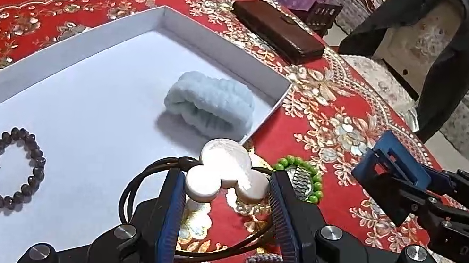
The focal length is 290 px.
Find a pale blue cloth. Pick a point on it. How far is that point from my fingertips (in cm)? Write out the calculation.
Where the fingertips would meet: at (225, 186), depth: about 13.1 cm
Pale blue cloth: at (218, 106), depth: about 25.5 cm
Forward = object depth - fingertip depth = 25.5 - 13.1 = 12.4 cm
Right of the fingertips: about -0.6 cm
Down from the fingertips: about -3.8 cm
Distance = sqrt(forward^2 + right^2 + down^2) = sqrt(12.4^2 + (-0.6)^2 + (-3.8)^2) = 13.0 cm
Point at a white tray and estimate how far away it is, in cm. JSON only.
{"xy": [89, 96], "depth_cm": 27.3}
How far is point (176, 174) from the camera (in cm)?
11.4
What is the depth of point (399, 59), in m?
1.191
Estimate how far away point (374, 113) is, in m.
0.403
